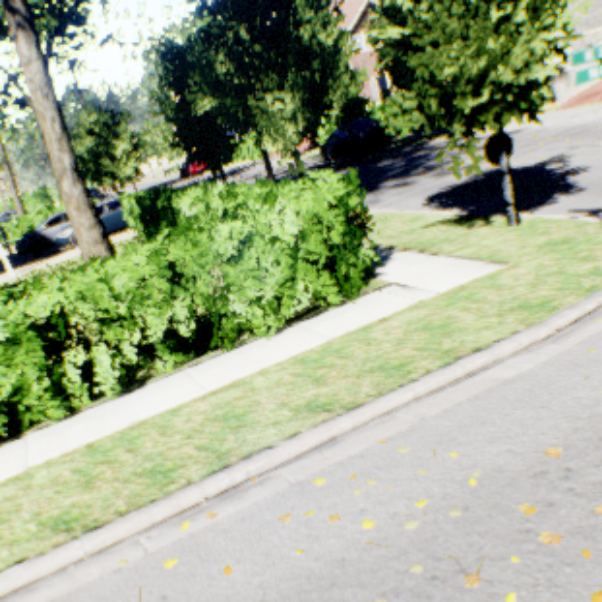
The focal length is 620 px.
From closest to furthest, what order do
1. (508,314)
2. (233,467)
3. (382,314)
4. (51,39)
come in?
1. (233,467)
2. (508,314)
3. (382,314)
4. (51,39)

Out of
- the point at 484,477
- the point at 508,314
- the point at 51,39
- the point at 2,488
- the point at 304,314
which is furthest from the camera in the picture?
the point at 51,39

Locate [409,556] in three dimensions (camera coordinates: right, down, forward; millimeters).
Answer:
(715, 1723, 4083)

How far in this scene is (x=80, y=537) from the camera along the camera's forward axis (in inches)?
200

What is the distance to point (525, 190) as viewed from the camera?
13838 mm

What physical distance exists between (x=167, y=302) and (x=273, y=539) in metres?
4.37

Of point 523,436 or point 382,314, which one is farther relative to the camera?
point 382,314

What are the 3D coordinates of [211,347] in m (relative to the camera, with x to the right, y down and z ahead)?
(-1.31, 0.70, 8.87)

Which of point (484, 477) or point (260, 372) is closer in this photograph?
point (484, 477)

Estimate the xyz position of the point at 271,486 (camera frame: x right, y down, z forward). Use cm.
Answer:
(-27, 165, 532)

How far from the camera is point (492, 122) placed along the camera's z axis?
9632 mm

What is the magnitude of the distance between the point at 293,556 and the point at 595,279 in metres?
5.24

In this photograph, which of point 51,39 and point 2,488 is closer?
point 2,488

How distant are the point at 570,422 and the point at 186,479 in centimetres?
333

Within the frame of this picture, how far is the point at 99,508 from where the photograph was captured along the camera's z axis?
547 cm

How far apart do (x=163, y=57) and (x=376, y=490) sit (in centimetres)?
2029

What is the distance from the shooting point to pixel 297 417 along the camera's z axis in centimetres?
621

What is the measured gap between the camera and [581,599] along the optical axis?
344 centimetres

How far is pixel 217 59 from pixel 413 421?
44.7 feet

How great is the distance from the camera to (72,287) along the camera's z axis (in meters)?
7.90

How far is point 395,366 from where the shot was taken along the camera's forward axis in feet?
22.2

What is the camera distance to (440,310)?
316 inches

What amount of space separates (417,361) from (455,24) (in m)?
4.98
